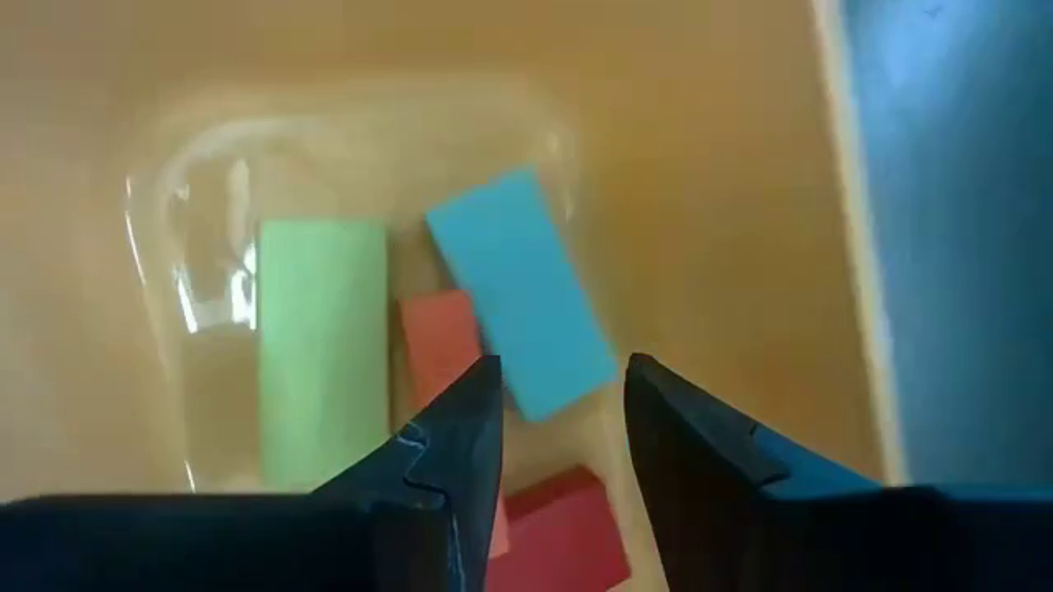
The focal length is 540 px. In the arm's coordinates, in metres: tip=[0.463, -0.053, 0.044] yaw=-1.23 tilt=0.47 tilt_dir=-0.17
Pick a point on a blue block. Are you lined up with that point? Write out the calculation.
Blue block: at (525, 313)
Going straight down, the gripper lands at: (555, 380)
Gap right in the image: about -0.007 m
Gap up in the image: about 0.015 m
Image right, in the arm's axes = (cos(yaw), sin(yaw)) = (cos(-1.23), sin(-1.23)) = (0.334, -0.942)
Image up, in the arm's axes = (-sin(yaw), cos(yaw)) = (0.942, 0.334)
Move = gap right * image right + gap up * image up = -0.007 * (0.334, -0.942) + 0.015 * (0.942, 0.334) = (0.012, 0.012) m
Goal = tip + move = (0.463, -0.053) + (0.012, 0.012) = (0.475, -0.041) m
Length of the move = sqrt(0.012^2 + 0.012^2) = 0.017 m
Lined up (within 0.02 m)? 0.017 < 0.02, so yes
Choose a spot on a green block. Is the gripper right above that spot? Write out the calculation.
Green block: at (323, 344)
Going straight down, the gripper lands at: (555, 380)
Gap right in the image: about -0.051 m
Gap up in the image: about 0.009 m
Image right, in the arm's axes = (cos(yaw), sin(yaw)) = (cos(-1.23), sin(-1.23)) = (0.334, -0.942)
Image up, in the arm's axes = (-sin(yaw), cos(yaw)) = (0.942, 0.334)
Move = gap right * image right + gap up * image up = -0.051 * (0.334, -0.942) + 0.009 * (0.942, 0.334) = (-0.009, 0.051) m
Goal = tip + move = (0.463, -0.053) + (-0.009, 0.051) = (0.454, -0.002) m
Length of the move = sqrt((-0.009)^2 + 0.051^2) = 0.052 m
Lined up (within 0.02 m)? 0.052 >= 0.02, so no
